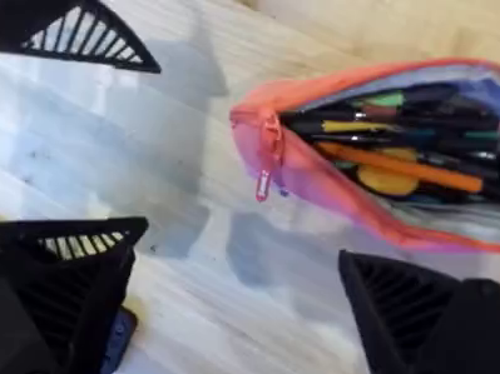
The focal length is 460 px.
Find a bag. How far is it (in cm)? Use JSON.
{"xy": [485, 227], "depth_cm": 27.8}
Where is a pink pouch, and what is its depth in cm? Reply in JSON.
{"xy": [285, 164], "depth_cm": 29.7}
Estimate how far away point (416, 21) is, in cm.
33.7
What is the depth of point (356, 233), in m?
0.367
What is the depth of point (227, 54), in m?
0.378
